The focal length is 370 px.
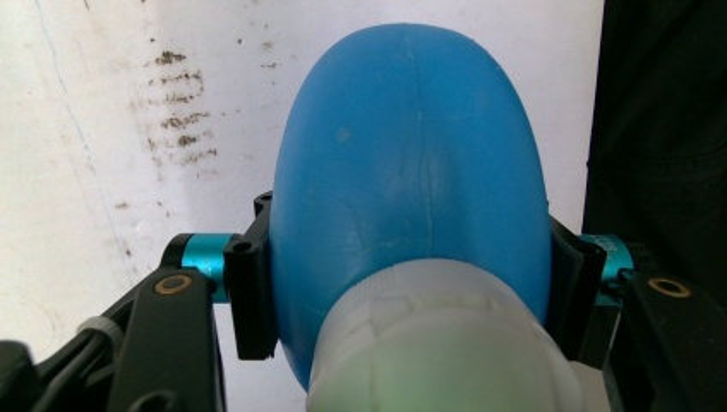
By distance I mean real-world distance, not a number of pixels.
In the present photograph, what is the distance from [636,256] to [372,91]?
0.228 feet

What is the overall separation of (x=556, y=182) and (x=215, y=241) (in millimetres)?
213

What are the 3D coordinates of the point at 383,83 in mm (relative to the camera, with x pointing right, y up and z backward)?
(4, 27, -80)

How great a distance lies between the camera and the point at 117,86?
0.682ft

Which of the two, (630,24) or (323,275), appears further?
(630,24)

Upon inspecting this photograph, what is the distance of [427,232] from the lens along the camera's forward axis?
0.239ft

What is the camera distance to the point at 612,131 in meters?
0.25

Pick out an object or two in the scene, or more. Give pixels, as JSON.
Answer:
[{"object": "pale cap", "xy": [438, 344]}]

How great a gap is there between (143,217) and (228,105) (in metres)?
0.09

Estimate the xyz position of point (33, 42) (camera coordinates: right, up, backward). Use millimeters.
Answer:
(-179, 89, -200)

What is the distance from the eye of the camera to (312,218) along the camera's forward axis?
0.08 meters

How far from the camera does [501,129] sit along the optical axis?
0.08m

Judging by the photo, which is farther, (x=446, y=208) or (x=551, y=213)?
(x=551, y=213)

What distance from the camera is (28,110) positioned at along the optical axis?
21.1cm

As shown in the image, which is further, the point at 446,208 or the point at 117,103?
the point at 117,103

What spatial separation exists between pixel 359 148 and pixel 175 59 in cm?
17.8

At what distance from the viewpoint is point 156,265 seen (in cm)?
24.2

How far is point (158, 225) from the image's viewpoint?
0.23m
